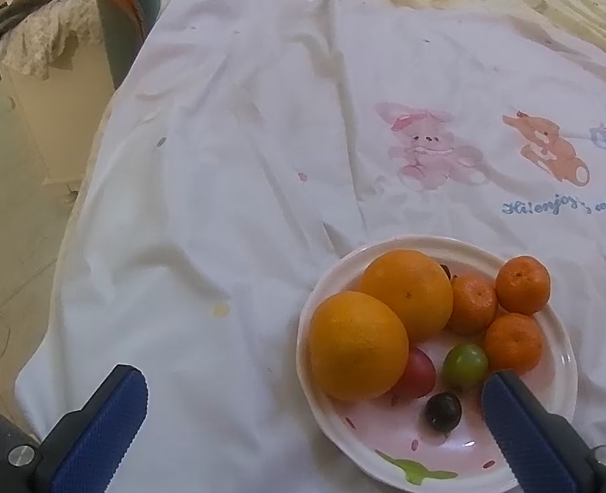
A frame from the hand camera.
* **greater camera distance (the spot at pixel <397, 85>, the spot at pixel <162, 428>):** The spot at pixel <397, 85>.
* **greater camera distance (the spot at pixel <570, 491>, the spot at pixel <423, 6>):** The spot at pixel <423, 6>.
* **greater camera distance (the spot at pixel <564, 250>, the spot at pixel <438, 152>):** The spot at pixel <438, 152>.
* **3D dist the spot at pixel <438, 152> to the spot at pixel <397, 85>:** 145mm.
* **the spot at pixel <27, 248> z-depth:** 917mm.
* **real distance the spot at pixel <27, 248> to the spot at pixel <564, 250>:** 1177mm.
